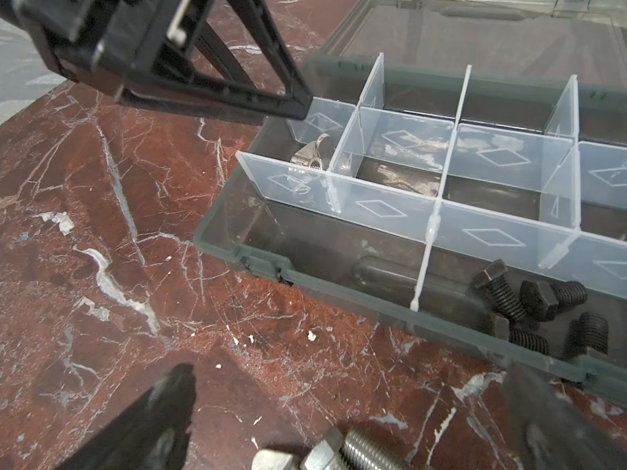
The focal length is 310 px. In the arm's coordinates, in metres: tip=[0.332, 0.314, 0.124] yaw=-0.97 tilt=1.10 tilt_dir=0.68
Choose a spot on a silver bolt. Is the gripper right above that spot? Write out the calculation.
Silver bolt: at (369, 455)
Going straight down, the gripper lands at: (369, 409)
Error right in the picture ≈ -0.001 m
Error up in the picture ≈ -0.020 m
Picture right, in the arm's axes = (cos(yaw), sin(yaw)) = (cos(-0.97), sin(-0.97)) = (0.565, -0.825)
Picture up, in the arm's axes = (-sin(yaw), cos(yaw)) = (0.825, 0.565)
Move = error right × picture right + error up × picture up = -0.001 × (0.565, -0.825) + (-0.020) × (0.825, 0.565) = (-0.017, -0.010) m
New position = tip + move = (0.332, 0.314) + (-0.017, -0.010) = (0.315, 0.304) m
Distance to move = √((-0.017)² + (-0.010)²) = 0.01972 m
Lined up (within 0.02 m)? 0.01972 < 0.02, so yes
